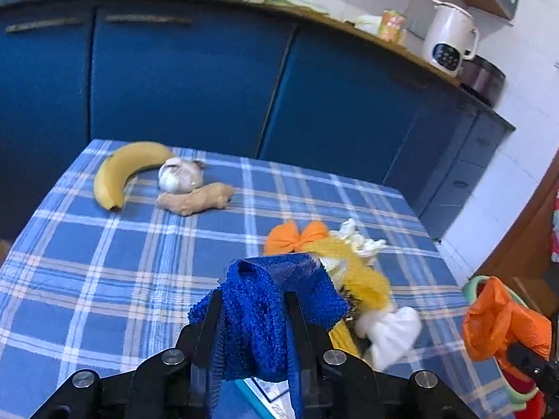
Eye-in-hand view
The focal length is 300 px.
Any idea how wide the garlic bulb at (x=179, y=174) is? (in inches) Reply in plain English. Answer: The breadth of the garlic bulb at (x=179, y=174) is about 2.1 inches.
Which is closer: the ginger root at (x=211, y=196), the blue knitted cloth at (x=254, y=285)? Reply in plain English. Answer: Between the ginger root at (x=211, y=196) and the blue knitted cloth at (x=254, y=285), the one more in the foreground is the blue knitted cloth.
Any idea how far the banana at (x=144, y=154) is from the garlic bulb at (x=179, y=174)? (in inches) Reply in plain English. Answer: The banana at (x=144, y=154) and the garlic bulb at (x=179, y=174) are 2.7 inches apart.
